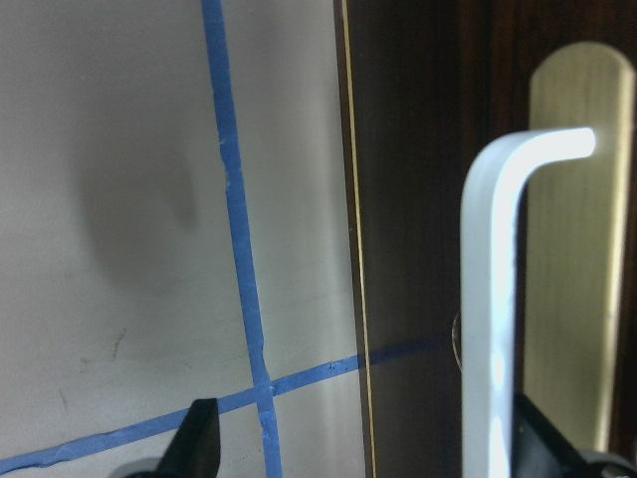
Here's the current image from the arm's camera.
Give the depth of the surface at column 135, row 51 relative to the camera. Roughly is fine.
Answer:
Depth: 21 cm.
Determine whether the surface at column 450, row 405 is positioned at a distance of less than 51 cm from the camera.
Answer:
Yes
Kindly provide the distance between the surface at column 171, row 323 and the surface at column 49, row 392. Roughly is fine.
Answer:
Close to 7 cm.
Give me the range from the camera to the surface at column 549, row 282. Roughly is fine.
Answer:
The camera is 13 cm from the surface at column 549, row 282.
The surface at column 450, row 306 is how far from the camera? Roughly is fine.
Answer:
Roughly 19 cm from the viewpoint.
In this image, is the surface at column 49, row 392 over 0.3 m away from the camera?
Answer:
No
